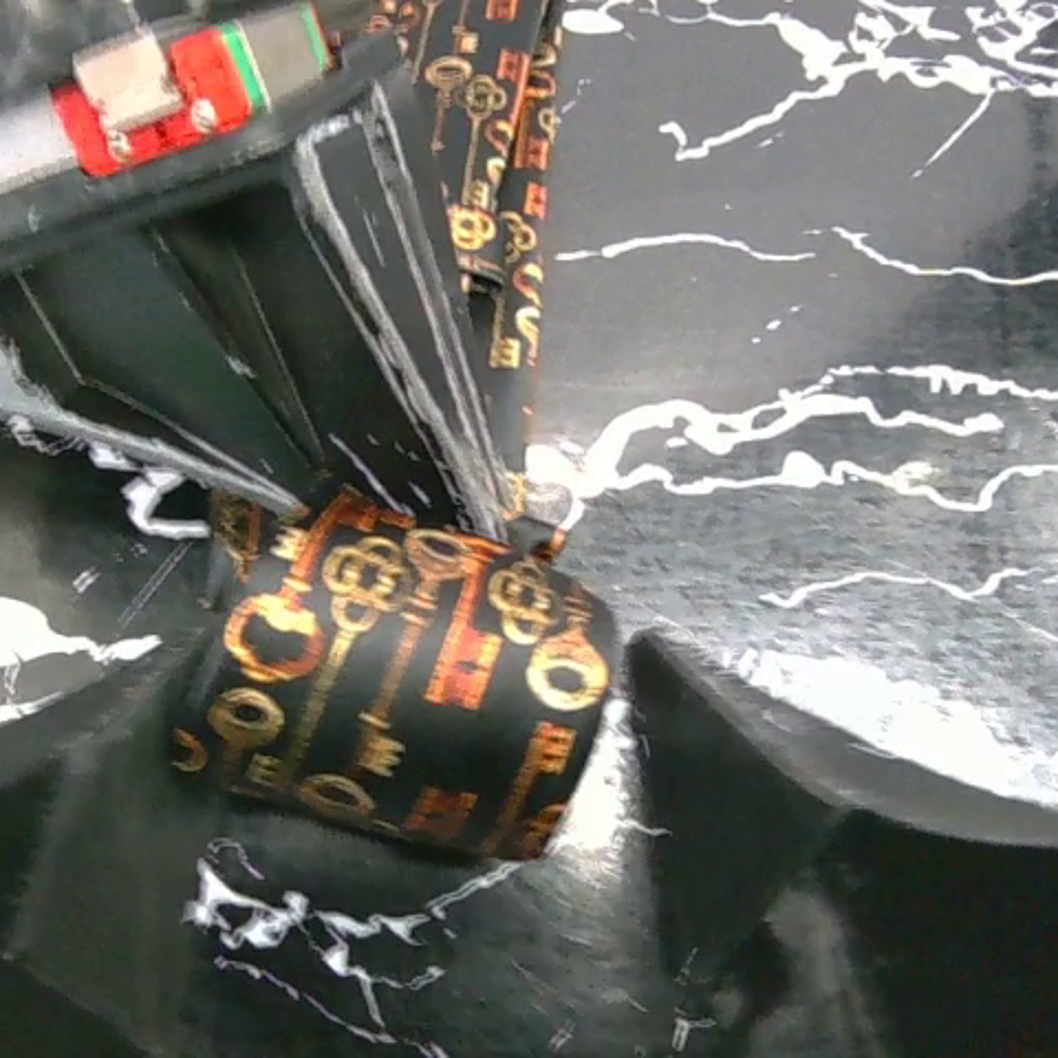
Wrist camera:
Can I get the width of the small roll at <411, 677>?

Around 49 millimetres, I'd say.

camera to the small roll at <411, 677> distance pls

107 millimetres or so.

